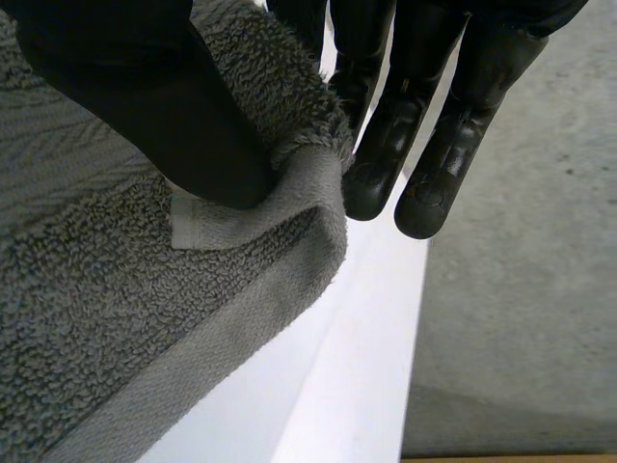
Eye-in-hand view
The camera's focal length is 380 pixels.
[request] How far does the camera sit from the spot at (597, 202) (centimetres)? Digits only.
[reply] 53.2
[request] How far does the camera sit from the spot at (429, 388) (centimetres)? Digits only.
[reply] 80.4
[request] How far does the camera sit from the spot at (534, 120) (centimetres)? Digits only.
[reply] 51.1
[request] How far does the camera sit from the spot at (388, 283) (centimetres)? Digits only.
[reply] 39.2
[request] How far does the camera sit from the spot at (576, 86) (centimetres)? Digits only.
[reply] 47.9
